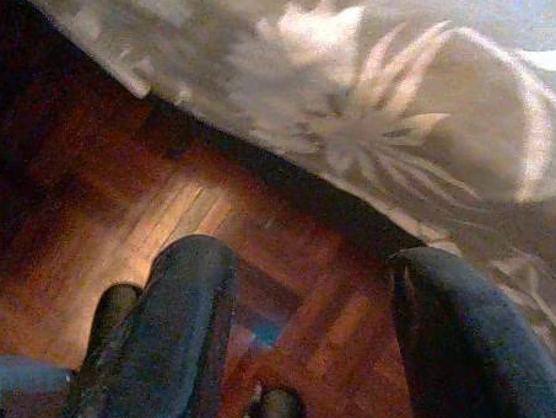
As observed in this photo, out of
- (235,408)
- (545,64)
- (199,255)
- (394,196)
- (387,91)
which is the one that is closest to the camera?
(199,255)

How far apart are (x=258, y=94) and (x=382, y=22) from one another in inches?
4.46

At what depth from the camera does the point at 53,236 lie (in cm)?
65.6

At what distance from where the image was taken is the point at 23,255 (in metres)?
0.65

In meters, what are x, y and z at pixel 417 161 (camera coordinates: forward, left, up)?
(0.301, -0.085, 0.029)

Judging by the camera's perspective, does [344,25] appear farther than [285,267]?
No

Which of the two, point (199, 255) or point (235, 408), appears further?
point (235, 408)

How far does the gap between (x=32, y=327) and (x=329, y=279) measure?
15.50 inches

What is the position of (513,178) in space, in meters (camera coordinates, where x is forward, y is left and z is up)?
(0.262, -0.126, 0.016)

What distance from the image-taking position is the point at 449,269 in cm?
8.1

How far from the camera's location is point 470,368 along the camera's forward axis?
0.06 meters

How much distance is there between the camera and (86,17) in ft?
1.34

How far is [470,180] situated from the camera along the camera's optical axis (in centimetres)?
28.3

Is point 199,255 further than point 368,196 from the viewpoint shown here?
No

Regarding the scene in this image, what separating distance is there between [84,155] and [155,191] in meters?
0.11

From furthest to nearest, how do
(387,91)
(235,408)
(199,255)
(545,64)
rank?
(235,408)
(387,91)
(545,64)
(199,255)

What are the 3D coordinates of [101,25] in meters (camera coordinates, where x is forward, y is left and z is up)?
(0.405, 0.144, 0.148)

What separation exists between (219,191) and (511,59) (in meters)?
0.46

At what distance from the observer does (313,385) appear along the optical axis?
2.072 ft

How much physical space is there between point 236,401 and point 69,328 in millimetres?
238

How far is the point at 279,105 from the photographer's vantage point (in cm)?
34.2

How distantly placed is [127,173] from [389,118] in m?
0.47

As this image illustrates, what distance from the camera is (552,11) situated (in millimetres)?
235
